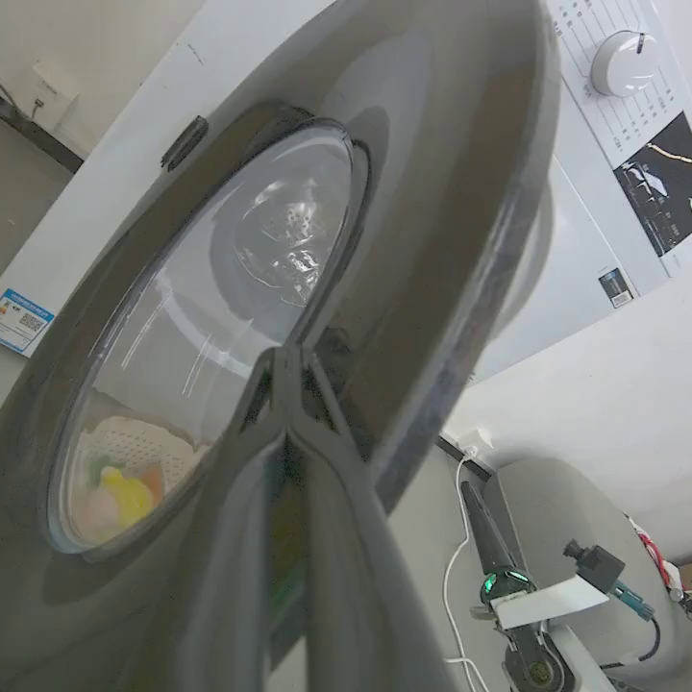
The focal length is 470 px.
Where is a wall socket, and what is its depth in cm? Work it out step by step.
Pixel: (45, 94)
Opposite edges: (29, 117), (61, 73)
Size in the image = √((61 − 29)² + (117 − 73)²) = 54 px
Actual size ≈ 11.7 cm
Depth = focal length × actual size / size in the image = 470 × 11.7 / 54 = 101.8 cm
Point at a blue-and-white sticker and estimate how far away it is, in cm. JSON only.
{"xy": [15, 320], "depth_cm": 67.6}
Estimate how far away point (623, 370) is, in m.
1.329
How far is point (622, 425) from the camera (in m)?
1.483
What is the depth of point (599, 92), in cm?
45.6
